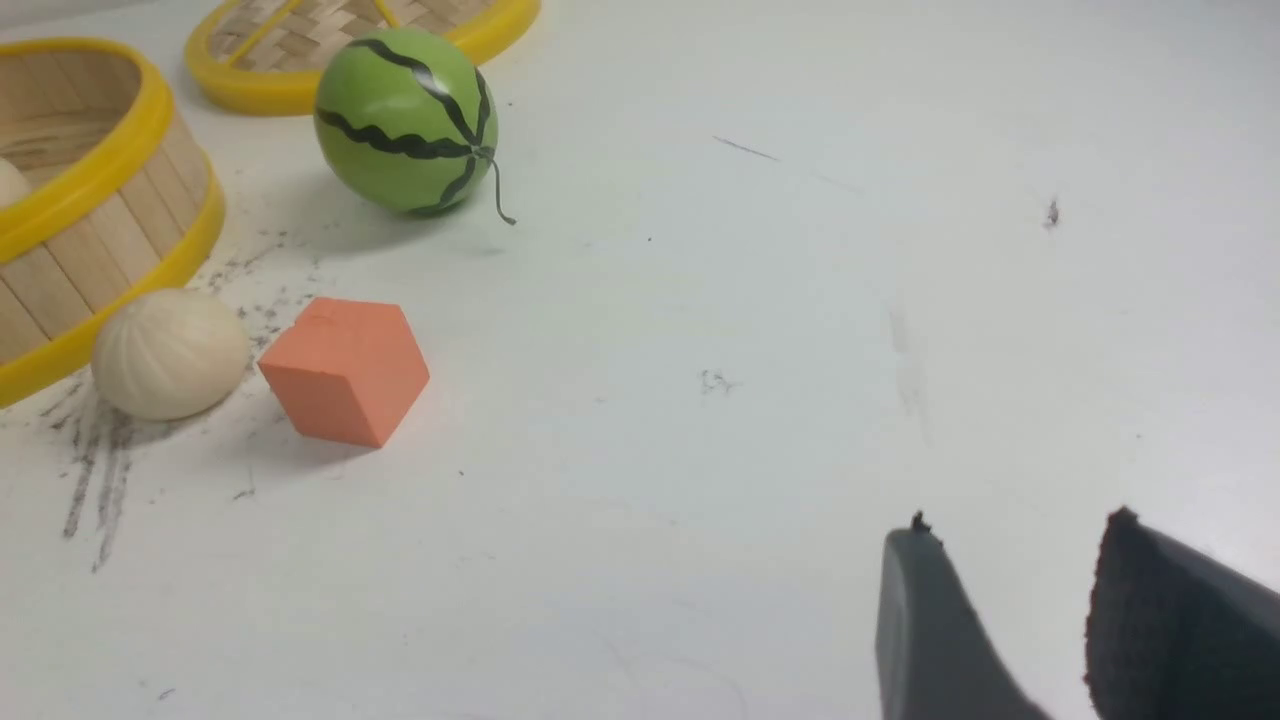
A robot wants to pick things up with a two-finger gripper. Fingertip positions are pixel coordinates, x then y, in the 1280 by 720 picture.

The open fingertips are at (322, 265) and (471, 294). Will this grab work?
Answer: No

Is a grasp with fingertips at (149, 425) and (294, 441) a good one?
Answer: No

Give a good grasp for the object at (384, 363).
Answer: [[241, 443], [466, 337]]

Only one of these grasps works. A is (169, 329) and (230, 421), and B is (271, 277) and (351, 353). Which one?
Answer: A

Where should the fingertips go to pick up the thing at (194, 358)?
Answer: [[75, 440], [285, 315]]

